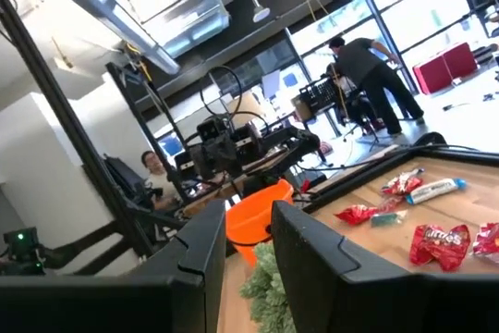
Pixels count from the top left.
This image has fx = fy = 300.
Query: Relative to the hand, does the candy at <437, 245> fall on the left or right?
Result: Right.
Query: Where is the orange bucket at <240, 229> vertically relative to where my hand is pointing, in the wrist camera image? Round it.
Result: 9 inches down.
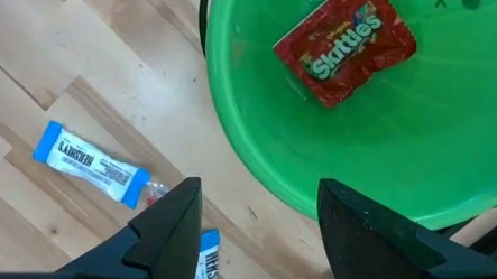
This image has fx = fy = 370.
Query: Relative to the hand, does the red packet at <350, 42> fall on the left or right?
Result: Right.
Query: Where is the red packet at <350, 42> vertically relative to where my hand is pointing, in the wrist camera image? Round it.
Result: 1 inch up.
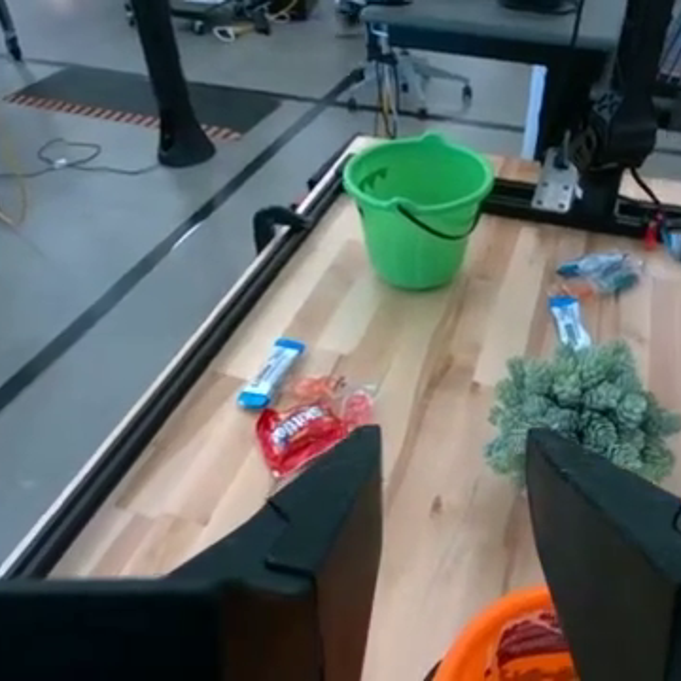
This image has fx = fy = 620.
Query: Relative to the hand, does the orange bucket at <511, 646> fall on the left or right?
Result: Right.
Query: Where is the orange bucket at <511, 646> vertically relative to where my hand is pointing, in the wrist camera image? Round it.
Result: 9 inches down.
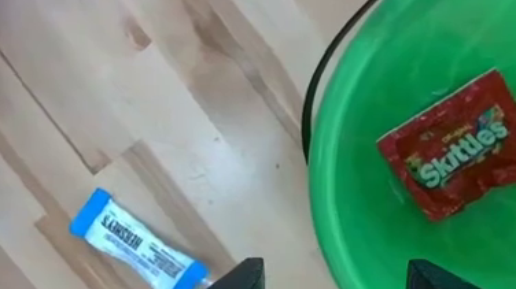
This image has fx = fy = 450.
Query: Relative to the hand, does the red packet at <464, 149> fall on the left or right?
Result: Right.
